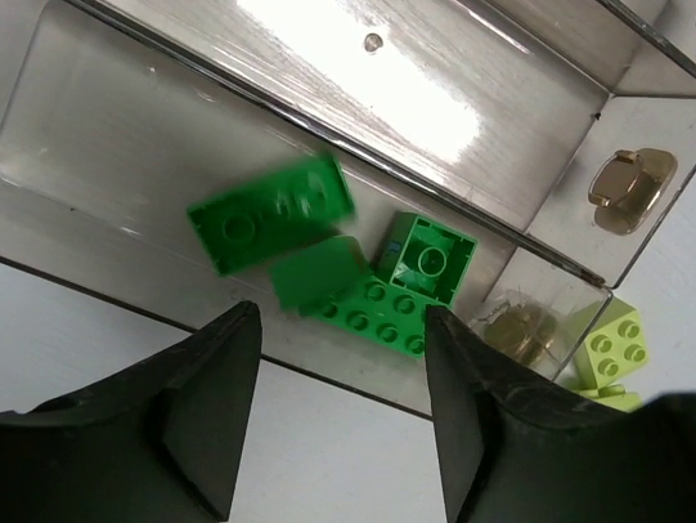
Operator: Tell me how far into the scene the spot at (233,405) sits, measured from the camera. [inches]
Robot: 4.7
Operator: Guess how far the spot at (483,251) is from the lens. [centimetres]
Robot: 24.6
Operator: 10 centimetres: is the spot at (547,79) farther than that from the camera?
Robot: Yes
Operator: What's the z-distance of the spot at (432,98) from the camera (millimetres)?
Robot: 217
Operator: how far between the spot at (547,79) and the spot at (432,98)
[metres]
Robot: 0.054
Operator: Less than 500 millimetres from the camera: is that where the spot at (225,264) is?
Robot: Yes
